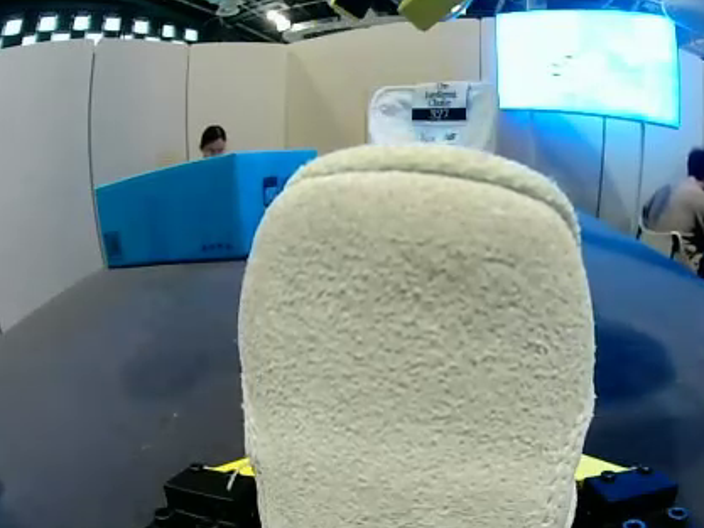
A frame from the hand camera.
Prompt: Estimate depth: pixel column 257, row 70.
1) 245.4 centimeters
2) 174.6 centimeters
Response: 1)

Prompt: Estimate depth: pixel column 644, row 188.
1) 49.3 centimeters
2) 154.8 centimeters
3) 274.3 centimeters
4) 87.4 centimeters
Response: 2)

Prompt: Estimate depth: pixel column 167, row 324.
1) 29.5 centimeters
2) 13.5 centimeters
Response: 1)

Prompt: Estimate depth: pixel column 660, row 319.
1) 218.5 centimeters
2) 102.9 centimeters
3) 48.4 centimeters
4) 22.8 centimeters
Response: 4)

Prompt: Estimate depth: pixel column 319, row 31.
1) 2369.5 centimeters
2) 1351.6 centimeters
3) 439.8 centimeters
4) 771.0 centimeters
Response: 3)

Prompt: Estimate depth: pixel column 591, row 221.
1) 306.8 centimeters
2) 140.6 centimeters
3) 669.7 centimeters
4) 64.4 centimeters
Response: 4)

